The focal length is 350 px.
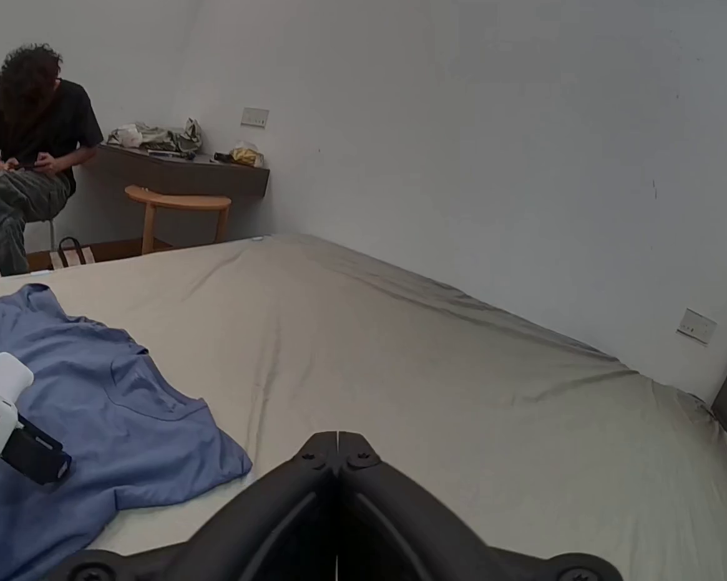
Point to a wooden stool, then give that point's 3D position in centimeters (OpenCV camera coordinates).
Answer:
[178,202], at (-65.1, -31.0, 111.1)

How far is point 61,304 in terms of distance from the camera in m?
0.542

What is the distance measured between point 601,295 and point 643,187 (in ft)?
1.419

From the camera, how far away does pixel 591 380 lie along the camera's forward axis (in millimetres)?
908

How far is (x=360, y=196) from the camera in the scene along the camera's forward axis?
4.829 feet

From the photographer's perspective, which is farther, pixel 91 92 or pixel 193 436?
pixel 91 92

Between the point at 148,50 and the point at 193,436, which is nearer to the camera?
the point at 193,436

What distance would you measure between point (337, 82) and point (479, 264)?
0.997 m

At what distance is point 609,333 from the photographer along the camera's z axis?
114.3 centimetres

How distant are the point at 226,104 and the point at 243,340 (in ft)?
5.265

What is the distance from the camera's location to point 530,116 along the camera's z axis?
3.680ft

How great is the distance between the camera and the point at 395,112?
4.358 ft

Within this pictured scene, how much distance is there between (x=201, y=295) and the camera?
766 mm

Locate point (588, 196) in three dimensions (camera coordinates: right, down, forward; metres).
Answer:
(0.818, -0.337, 1.095)

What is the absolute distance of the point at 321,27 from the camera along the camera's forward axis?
136.6 cm

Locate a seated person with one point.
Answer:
(27,171)

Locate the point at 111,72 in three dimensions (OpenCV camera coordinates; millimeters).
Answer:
(-1377, -1217, 1375)

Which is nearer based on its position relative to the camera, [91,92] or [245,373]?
[245,373]

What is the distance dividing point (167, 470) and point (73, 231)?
1.986 m
